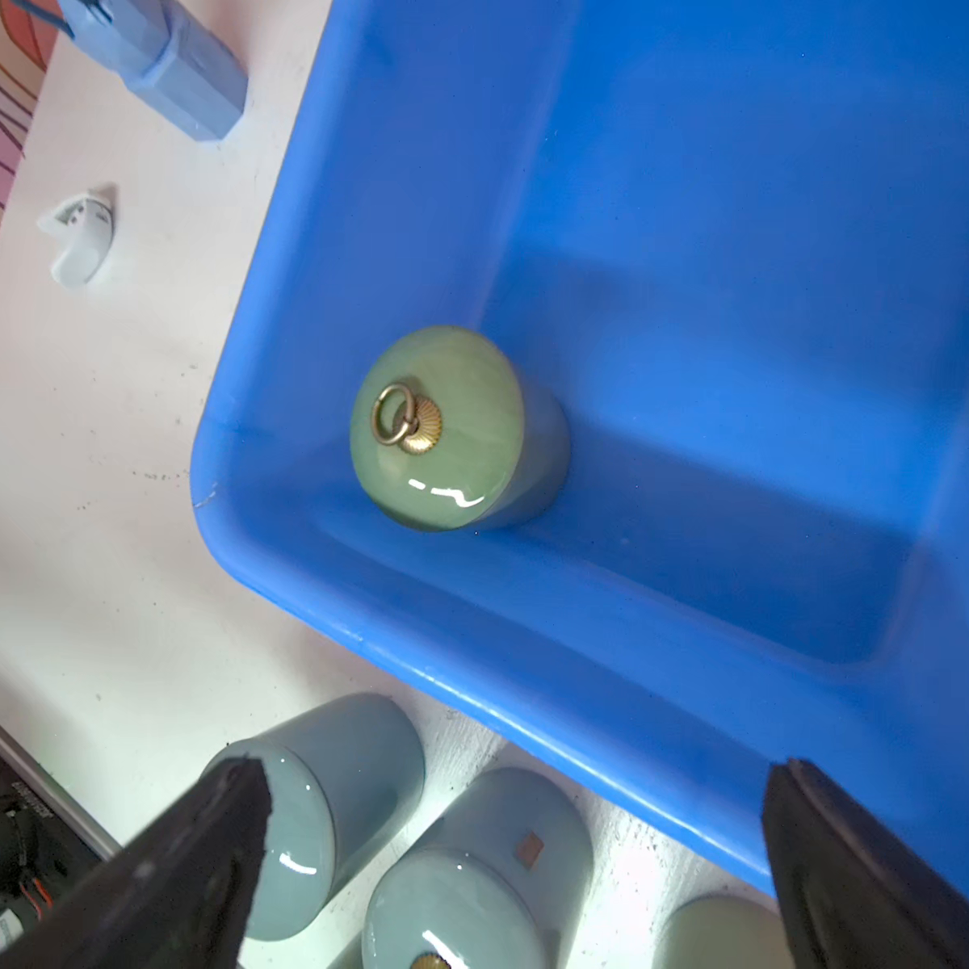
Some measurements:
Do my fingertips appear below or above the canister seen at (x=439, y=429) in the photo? Below
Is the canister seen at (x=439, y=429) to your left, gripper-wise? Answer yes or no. Yes
